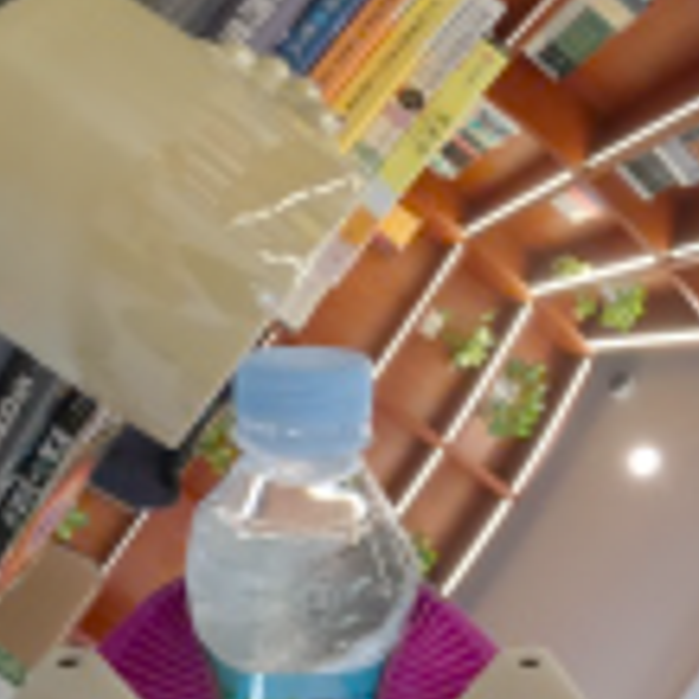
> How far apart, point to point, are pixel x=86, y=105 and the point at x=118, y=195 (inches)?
0.7
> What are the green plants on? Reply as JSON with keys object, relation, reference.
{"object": "green plants", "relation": "on", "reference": "shelves"}
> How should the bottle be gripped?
Gently, without squeezing hard, and upright.
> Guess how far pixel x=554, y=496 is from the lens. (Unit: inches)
94.9
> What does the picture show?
A tilted close-up of a clear plastic bottle with a blue cap and a pale yellow translucent object, in front of lit wooden shelves with books and plants.
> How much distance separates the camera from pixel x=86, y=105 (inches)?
3.3
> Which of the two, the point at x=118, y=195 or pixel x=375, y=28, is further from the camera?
pixel x=375, y=28
